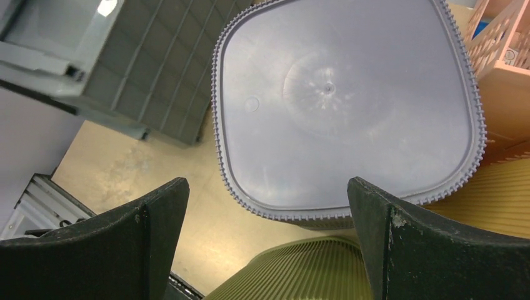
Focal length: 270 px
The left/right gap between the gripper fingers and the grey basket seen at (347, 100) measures 6.1 centimeters to the right.
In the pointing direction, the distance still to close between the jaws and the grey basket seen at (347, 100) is 8.1 centimeters.
